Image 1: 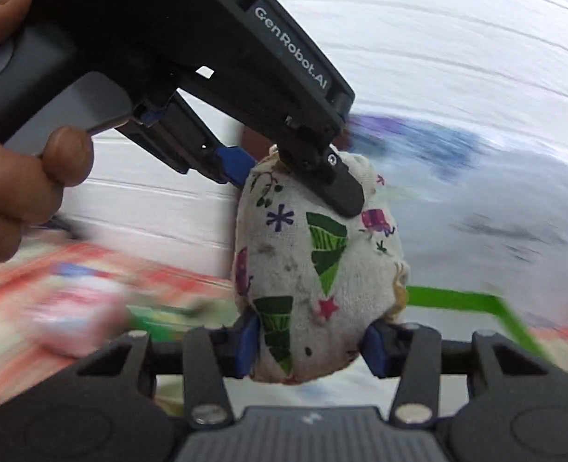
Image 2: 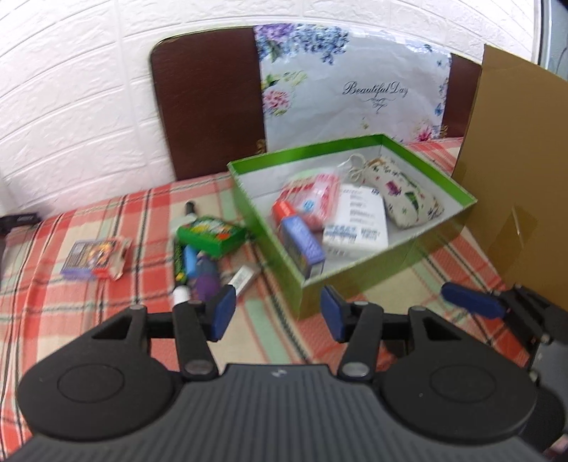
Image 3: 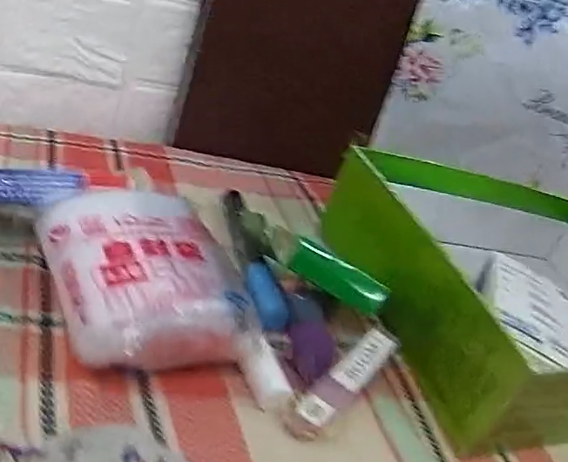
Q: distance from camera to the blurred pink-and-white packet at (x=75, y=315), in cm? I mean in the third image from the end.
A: 25.6 cm
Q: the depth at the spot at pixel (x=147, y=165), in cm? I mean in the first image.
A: 51.3 cm
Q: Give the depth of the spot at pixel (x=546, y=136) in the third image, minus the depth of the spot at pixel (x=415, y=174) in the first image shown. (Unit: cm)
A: 24.1 cm
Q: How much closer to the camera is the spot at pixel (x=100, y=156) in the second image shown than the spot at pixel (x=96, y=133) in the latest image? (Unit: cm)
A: 14.2 cm
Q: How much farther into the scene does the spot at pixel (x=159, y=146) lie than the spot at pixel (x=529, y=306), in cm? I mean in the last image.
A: 8.9 cm
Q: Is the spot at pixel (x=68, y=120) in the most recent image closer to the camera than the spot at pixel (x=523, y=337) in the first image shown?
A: No
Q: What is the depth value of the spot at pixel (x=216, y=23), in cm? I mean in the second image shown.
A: 30.6 cm
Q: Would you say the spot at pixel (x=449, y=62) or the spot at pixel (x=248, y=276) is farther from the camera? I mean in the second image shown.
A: The spot at pixel (x=449, y=62)
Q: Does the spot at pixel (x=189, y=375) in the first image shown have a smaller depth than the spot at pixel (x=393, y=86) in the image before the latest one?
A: Yes
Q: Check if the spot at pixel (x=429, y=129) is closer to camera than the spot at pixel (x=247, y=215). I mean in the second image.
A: No
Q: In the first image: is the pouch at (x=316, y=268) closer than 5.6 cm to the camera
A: No
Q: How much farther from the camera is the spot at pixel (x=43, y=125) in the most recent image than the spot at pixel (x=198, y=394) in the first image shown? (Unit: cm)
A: 43.1 cm
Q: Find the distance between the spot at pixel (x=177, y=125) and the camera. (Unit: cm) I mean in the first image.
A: 15.1 cm
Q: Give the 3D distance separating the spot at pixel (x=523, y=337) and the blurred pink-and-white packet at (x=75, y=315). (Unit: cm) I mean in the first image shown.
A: 39.3 cm
